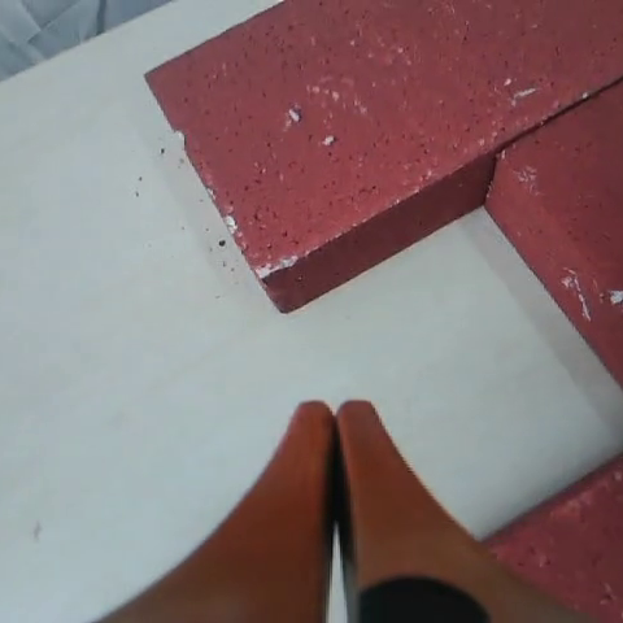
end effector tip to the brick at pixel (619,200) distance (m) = 0.185
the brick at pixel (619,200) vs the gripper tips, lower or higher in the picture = higher
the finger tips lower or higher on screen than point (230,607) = higher
